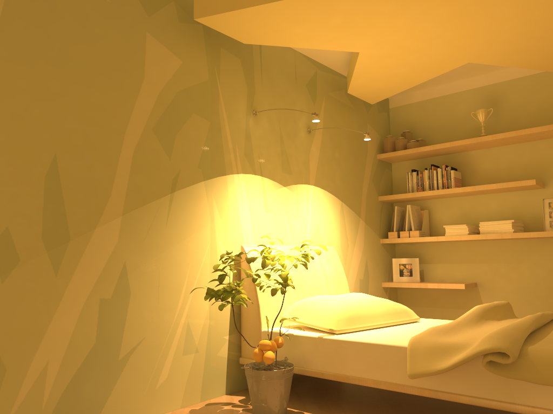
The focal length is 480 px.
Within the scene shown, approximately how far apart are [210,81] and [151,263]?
3.92 feet

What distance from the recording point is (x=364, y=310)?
2811mm

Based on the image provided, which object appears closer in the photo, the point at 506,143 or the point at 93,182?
the point at 93,182

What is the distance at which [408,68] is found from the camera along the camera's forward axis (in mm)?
3443

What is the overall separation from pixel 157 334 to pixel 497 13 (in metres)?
2.57

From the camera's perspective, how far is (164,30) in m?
2.73

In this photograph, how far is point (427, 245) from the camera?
14.6ft

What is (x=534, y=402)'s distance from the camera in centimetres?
187

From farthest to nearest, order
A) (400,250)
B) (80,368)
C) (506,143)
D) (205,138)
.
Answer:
1. (400,250)
2. (506,143)
3. (205,138)
4. (80,368)

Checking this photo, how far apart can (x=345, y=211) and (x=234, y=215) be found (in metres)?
1.32

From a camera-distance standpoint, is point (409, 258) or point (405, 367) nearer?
point (405, 367)

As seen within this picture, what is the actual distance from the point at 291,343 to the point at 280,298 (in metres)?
0.39

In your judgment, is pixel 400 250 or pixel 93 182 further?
pixel 400 250

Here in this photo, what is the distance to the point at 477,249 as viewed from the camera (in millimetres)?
4169

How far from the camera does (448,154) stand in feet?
14.4

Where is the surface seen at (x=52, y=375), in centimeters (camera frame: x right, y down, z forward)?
(-98, 74, 209)

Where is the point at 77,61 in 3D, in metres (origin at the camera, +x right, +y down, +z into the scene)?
(-0.96, -0.70, 2.31)

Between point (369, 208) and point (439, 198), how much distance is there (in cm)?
65

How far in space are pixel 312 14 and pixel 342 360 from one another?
188 centimetres

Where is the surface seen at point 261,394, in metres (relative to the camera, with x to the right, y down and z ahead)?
(-0.07, 0.92, 2.36)

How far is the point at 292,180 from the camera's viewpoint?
3518 millimetres

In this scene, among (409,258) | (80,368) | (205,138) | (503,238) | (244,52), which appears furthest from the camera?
(409,258)

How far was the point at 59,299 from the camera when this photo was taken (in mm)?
2147
